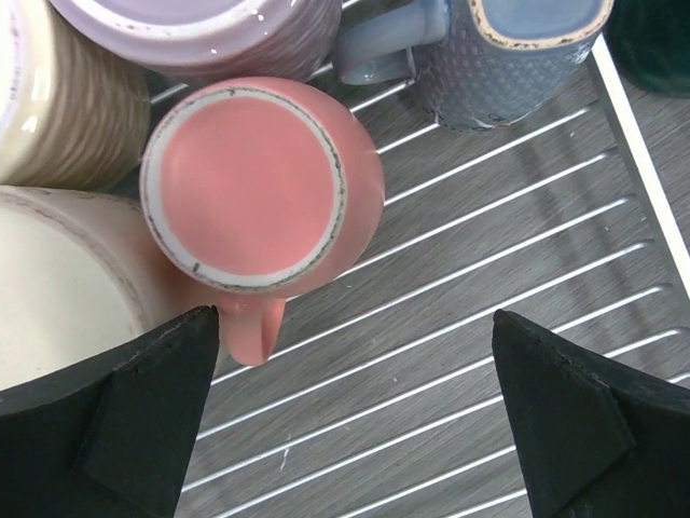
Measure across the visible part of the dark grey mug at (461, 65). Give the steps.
True span: about 8.9 cm
Edges: (334, 65), (579, 65)
Span in the image = 579 - 334 = 245 px
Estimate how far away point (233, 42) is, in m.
0.144
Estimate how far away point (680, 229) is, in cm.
26.7
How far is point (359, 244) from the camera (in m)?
0.147
